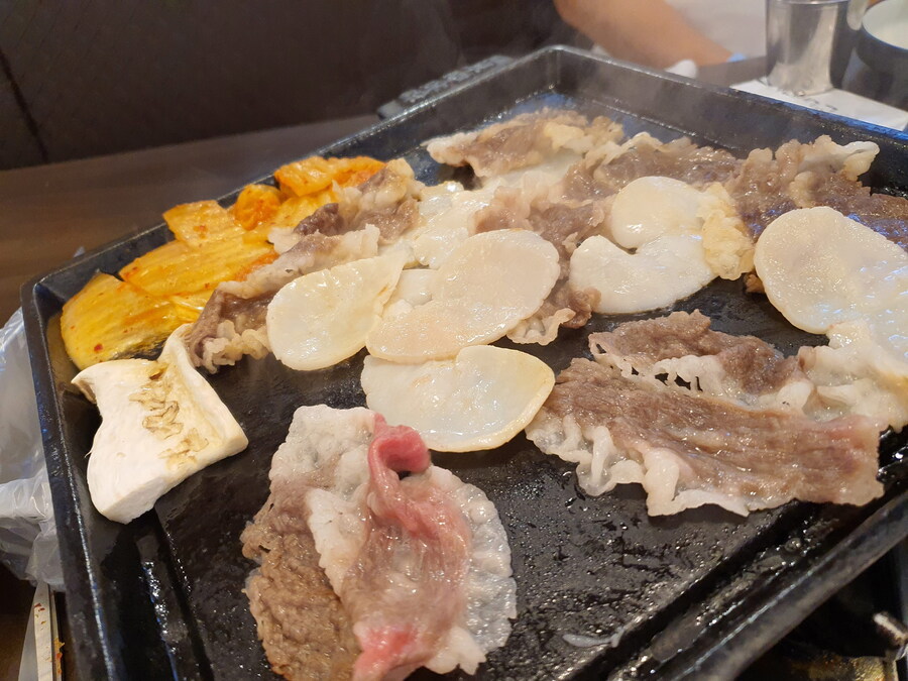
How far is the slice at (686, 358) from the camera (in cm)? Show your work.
Edges: (592, 334), (812, 391)
Real size ~ 8.3 cm
Size in the image = sqrt((812 - 592)**2 + (391 - 334)**2) = 227 px
Focal length ~ 680 px
Distance = focal length * real size / size in the image = 680 * 8.3 / 227 = 24.9 cm
